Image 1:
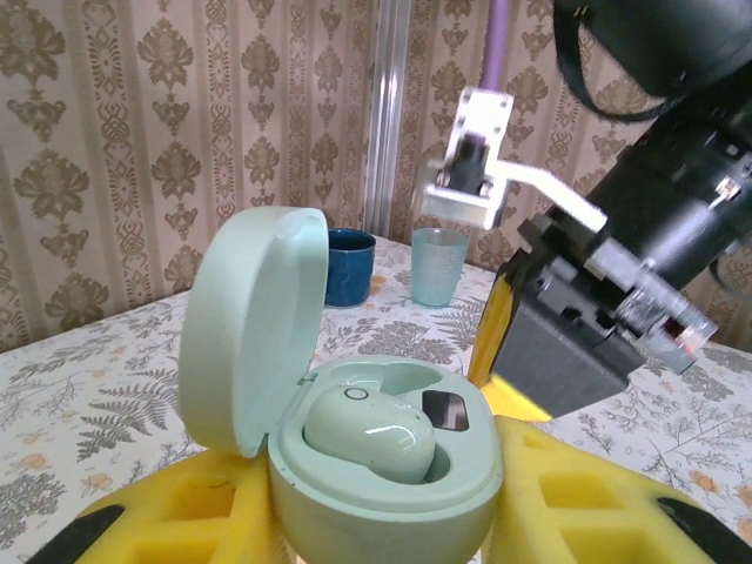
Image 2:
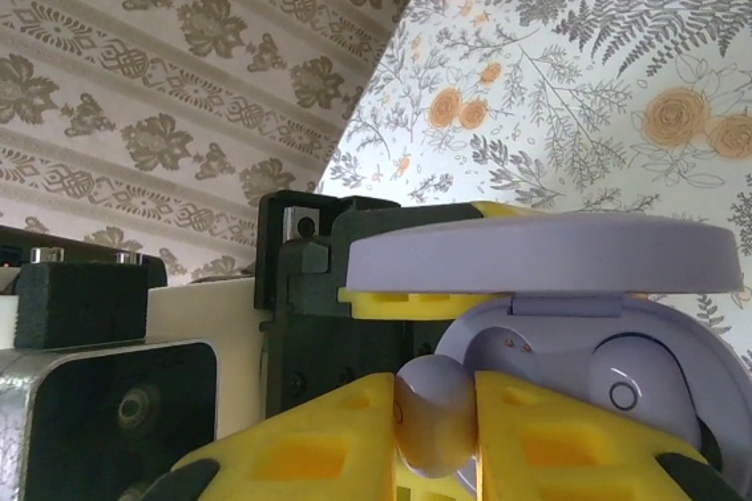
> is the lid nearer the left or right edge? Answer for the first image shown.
left
